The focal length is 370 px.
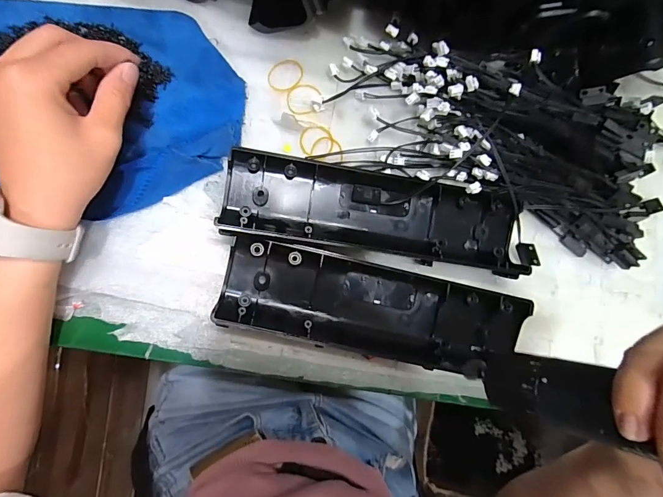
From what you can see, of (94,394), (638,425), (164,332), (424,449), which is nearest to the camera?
(638,425)

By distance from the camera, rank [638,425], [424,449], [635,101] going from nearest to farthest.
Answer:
[638,425] → [635,101] → [424,449]

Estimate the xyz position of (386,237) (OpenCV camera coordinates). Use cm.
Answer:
(4.6, -0.9, 32.4)

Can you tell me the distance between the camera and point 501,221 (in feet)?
1.10

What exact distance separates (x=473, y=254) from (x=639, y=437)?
0.19 metres

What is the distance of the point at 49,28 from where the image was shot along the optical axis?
8.52 inches

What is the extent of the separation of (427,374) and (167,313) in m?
0.21

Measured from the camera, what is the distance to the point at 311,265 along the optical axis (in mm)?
292

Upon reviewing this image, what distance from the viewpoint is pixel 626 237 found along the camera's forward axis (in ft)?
1.17

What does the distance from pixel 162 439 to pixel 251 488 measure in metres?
0.20

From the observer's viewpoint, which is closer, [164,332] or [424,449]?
[164,332]

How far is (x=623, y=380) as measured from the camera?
0.516 ft

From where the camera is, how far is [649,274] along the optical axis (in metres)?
0.36

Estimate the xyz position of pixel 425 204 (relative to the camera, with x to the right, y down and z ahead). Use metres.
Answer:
(0.080, -0.038, 0.326)

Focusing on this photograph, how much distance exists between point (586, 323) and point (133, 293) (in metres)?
0.38

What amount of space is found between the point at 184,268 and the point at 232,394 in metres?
0.24

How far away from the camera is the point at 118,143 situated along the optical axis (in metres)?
0.23

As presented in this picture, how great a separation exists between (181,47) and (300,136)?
12.0 cm

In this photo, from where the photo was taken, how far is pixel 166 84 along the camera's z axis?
29.8 centimetres

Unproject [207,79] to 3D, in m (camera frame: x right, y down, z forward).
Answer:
(-0.103, -0.139, 0.303)

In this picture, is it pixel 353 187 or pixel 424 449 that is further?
pixel 424 449

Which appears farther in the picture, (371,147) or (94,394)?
(94,394)

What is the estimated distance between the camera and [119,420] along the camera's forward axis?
75.2 cm
